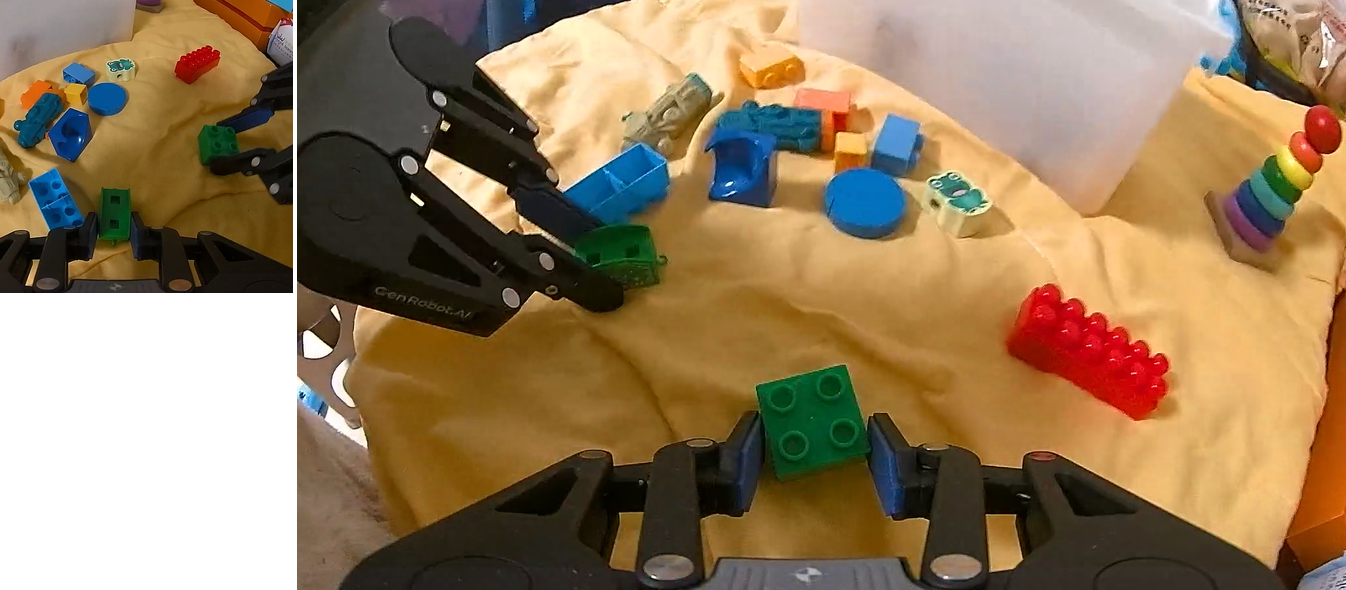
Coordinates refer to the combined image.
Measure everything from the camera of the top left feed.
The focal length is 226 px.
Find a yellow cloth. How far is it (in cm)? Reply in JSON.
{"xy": [143, 140], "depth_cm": 19.4}
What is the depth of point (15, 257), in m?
0.073
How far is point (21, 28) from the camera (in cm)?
18.4
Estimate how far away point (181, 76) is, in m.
0.229
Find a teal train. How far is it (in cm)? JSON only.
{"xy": [40, 120], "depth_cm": 19.0}
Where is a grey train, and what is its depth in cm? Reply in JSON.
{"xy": [1, 172], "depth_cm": 16.7}
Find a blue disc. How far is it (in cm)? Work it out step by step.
Pixel: (107, 98)
Endpoints: (87, 100), (128, 97)
Size in the image = sqrt((128 - 87)**2 + (100 - 97)**2) = 41 px
Real size ~ 3.9 cm
Depth = focal length * real size / size in the image = 226 * 3.9 / 41 = 21.5 cm
